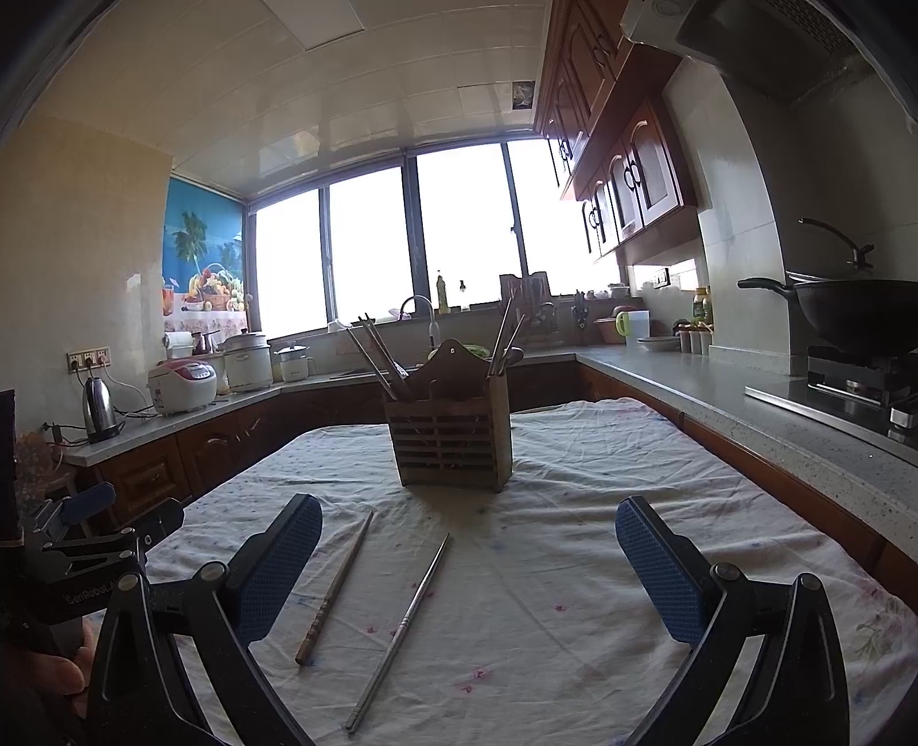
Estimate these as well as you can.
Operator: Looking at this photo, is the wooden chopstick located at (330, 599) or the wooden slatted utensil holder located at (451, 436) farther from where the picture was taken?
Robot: the wooden slatted utensil holder
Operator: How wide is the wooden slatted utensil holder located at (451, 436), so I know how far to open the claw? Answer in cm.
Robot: approximately 14.7 cm
